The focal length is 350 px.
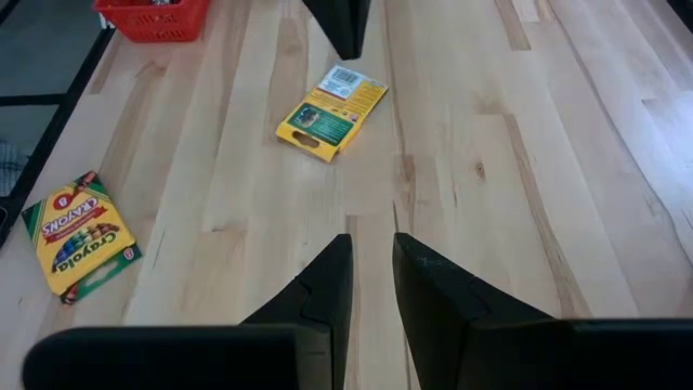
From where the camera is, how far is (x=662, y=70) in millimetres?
378

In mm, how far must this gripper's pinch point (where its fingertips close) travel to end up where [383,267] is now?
186

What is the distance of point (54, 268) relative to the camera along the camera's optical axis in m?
0.296

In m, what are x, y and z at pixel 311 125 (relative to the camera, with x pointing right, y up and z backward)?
(-0.034, 0.068, -0.357)

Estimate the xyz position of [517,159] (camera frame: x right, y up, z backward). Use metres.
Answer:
(0.164, 0.031, -0.333)

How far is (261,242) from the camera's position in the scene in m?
0.307

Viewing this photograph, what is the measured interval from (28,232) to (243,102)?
0.234m

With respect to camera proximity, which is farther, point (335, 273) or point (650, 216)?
point (650, 216)

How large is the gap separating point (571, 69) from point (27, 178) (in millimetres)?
591

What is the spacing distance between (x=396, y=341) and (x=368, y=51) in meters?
0.326

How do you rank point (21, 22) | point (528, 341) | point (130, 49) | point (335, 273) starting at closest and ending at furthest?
point (528, 341), point (335, 273), point (130, 49), point (21, 22)

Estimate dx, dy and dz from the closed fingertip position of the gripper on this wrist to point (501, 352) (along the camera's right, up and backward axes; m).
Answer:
(0.012, -0.005, 0.058)

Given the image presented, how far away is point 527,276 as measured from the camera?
0.909 ft

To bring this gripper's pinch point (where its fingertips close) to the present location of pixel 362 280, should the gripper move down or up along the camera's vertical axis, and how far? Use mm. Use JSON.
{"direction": "down", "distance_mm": 52}

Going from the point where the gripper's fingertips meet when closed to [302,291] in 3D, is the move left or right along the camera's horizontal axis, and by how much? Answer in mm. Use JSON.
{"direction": "left", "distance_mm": 19}

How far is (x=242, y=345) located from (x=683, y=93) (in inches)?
19.64

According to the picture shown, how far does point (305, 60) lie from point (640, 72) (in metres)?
0.373

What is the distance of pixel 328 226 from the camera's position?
310 millimetres

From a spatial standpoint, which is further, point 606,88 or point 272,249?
point 606,88

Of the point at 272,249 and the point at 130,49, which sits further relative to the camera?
the point at 130,49

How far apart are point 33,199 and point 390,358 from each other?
0.372 meters

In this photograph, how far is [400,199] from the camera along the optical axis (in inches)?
12.58

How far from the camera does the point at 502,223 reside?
30.1 cm

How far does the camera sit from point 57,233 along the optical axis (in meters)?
0.312

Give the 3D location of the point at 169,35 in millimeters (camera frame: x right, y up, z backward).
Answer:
(-224, 201, -447)

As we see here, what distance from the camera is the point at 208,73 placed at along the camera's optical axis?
0.424 m

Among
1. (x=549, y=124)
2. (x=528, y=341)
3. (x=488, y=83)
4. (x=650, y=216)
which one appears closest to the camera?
(x=528, y=341)
